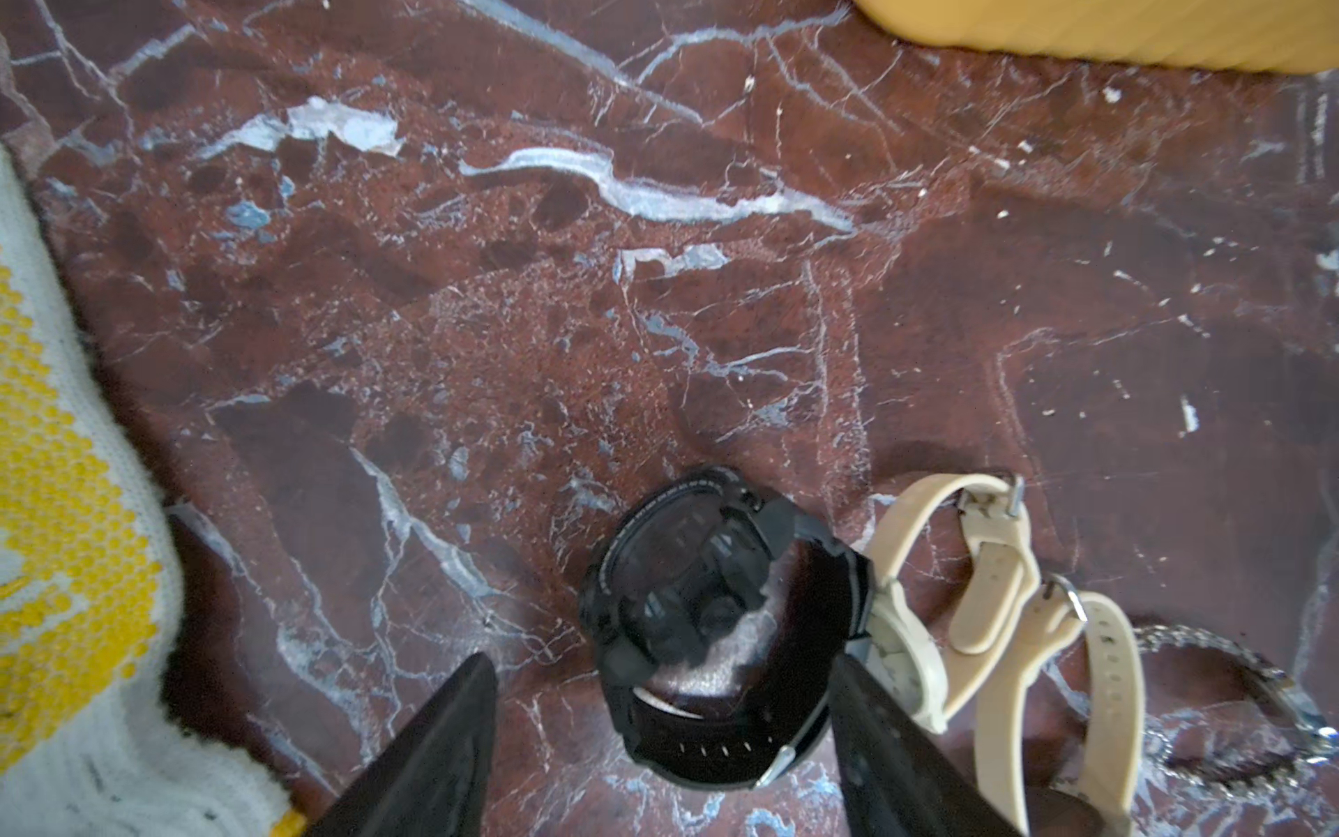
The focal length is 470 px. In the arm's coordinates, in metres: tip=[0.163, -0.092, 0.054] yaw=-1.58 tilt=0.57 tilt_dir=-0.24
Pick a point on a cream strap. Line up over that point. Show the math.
Cream strap: at (932, 681)
Spot straight below the gripper: (644, 607)
Error right in the image ≈ 0.069 m
Error up in the image ≈ -0.011 m
Image right, in the arm's axes = (cos(yaw), sin(yaw)) = (cos(-1.58), sin(-1.58)) = (-0.009, -1.000)
Image up, in the arm's axes = (-sin(yaw), cos(yaw)) = (1.000, -0.009)
Move = error right * image right + error up * image up = 0.069 * (-0.009, -1.000) + (-0.011) * (1.000, -0.009) = (-0.012, -0.069) m
Goal = tip + move = (0.163, -0.092) + (-0.012, -0.069) = (0.151, -0.161) m
Distance to move = sqrt((-0.012)^2 + (-0.069)^2) = 0.070 m
Lined up already (within 0.02 m)? 0.070 >= 0.02, so no
